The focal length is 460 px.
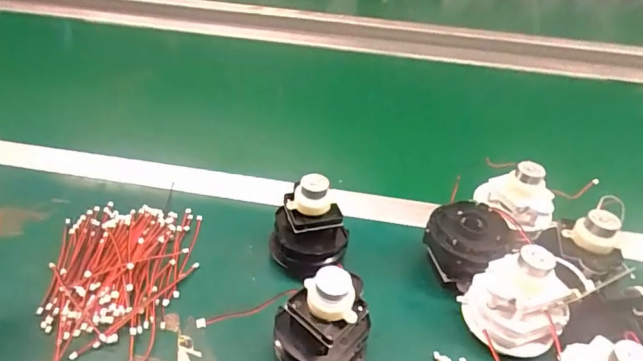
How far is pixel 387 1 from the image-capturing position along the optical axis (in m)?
1.08

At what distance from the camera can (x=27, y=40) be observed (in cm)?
96.8

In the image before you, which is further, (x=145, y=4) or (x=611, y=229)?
(x=145, y=4)

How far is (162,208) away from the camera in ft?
1.47

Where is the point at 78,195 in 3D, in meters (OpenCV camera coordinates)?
(-0.250, 0.015, 0.453)

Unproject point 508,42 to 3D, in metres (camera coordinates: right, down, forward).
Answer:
(0.337, -0.250, 0.851)

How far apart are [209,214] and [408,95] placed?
52.2 centimetres

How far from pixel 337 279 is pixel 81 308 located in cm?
21.1

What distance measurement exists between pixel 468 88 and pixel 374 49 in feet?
0.60

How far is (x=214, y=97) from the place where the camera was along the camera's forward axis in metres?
0.89

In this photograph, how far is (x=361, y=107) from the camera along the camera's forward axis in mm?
921

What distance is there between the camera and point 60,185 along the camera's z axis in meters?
0.47

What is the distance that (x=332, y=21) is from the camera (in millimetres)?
850

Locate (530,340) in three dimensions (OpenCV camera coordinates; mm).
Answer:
(158, 121, 353)

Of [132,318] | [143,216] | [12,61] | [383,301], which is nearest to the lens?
[132,318]

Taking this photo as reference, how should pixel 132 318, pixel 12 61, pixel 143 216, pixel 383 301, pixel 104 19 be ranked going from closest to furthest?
pixel 132 318 < pixel 383 301 < pixel 143 216 < pixel 104 19 < pixel 12 61

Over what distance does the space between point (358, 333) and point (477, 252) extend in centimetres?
12.2

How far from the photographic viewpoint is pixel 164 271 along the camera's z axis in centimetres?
39.4

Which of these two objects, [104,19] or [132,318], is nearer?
[132,318]

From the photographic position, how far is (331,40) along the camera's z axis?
75.7 centimetres

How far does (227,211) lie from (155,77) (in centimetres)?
54.6

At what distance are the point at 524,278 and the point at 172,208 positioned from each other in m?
0.32

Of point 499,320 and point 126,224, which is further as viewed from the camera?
point 126,224
